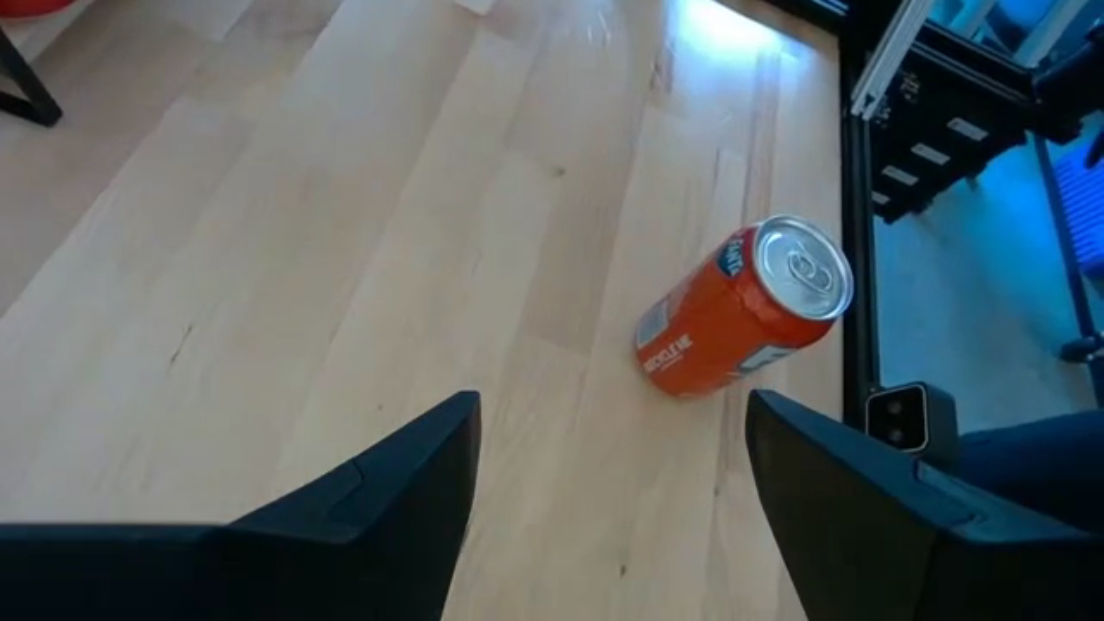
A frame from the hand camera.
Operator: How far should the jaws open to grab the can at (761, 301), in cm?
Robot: I'd say 6.0 cm.
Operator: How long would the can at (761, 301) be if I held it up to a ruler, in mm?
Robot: That's around 124 mm.
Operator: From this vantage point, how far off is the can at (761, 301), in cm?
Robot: About 25.1 cm from the camera.
